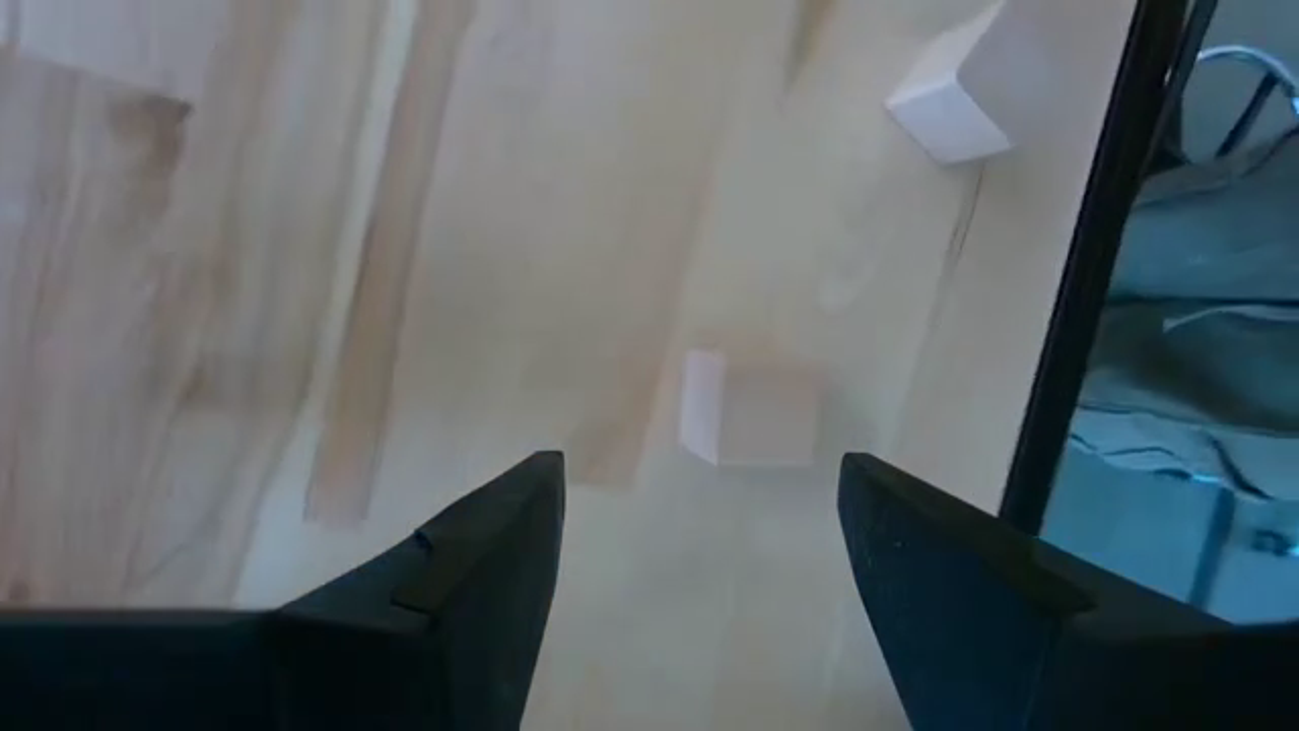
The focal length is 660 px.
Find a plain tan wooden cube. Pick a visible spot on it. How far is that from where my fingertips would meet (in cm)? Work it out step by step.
Where the fingertips would meet: at (714, 487), depth ≈ 11.0 cm
Plain tan wooden cube: at (751, 403), depth ≈ 21.0 cm
Forward = object depth - fingertip depth = 21.0 - 11.0 = 10.0 cm
Right of the fingertips ≈ 2.1 cm
Down from the fingertips ≈ -0.9 cm
Total distance = √(forward² + right² + down²) = √(10.0² + 2.1² + (-0.9)²) = 10.3 cm
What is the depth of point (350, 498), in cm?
17.7
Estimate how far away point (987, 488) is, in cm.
24.3
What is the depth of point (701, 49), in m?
0.193
